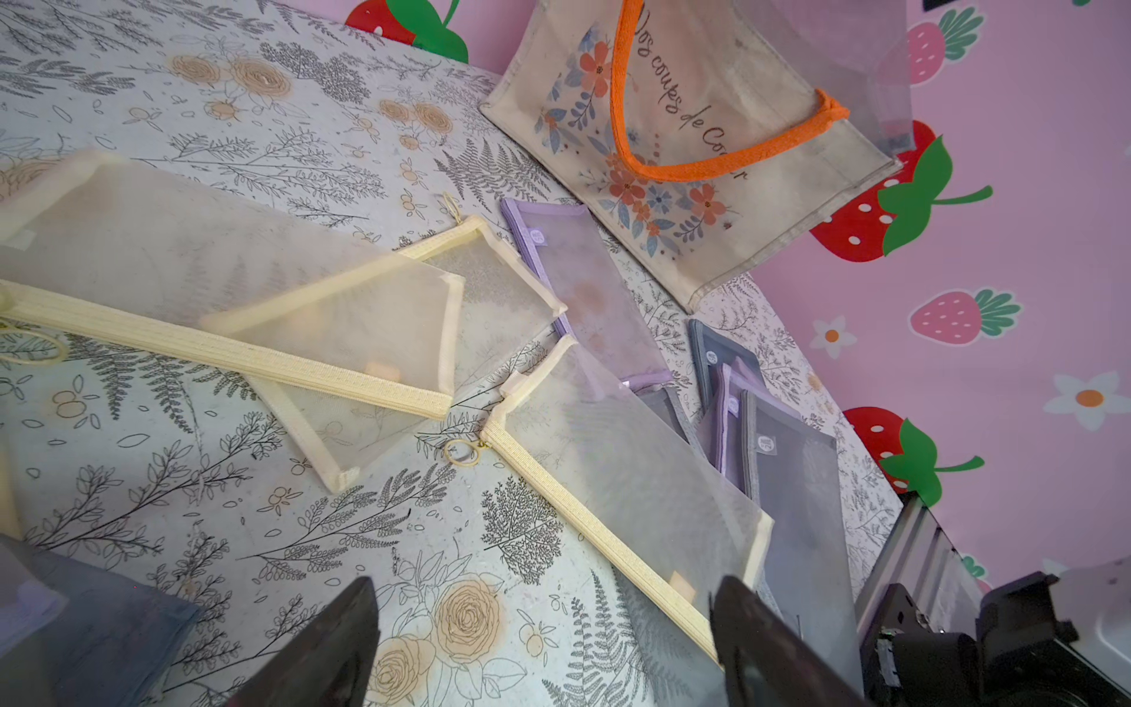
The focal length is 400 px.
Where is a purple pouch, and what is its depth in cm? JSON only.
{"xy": [563, 251], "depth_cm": 40.7}
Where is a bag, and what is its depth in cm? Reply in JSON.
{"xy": [677, 126], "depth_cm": 36.0}
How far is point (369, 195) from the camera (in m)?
0.323
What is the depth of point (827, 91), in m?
0.314
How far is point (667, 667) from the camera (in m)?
0.261
